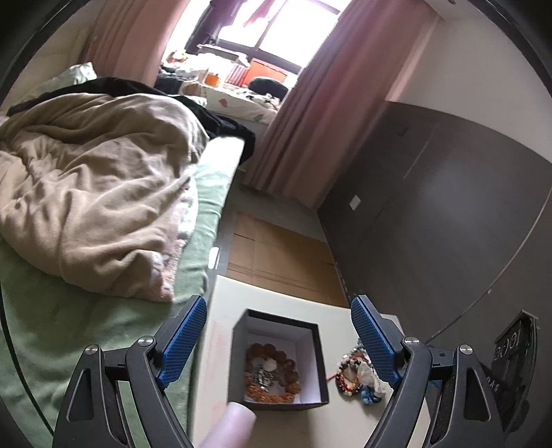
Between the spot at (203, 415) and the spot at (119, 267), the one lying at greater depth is the spot at (119, 267).
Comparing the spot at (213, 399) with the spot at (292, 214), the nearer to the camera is the spot at (213, 399).
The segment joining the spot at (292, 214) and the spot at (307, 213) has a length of 193 millimeters.
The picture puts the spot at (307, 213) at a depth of 1749 millimeters.
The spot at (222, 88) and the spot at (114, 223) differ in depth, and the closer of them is the spot at (114, 223).
